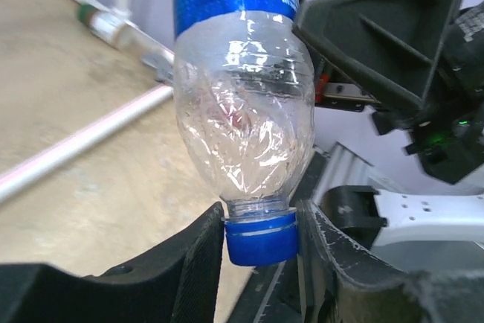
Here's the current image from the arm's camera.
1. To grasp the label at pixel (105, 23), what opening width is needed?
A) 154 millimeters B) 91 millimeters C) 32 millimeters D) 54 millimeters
D
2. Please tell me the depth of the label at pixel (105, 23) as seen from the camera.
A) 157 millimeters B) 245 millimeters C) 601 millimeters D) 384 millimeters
C
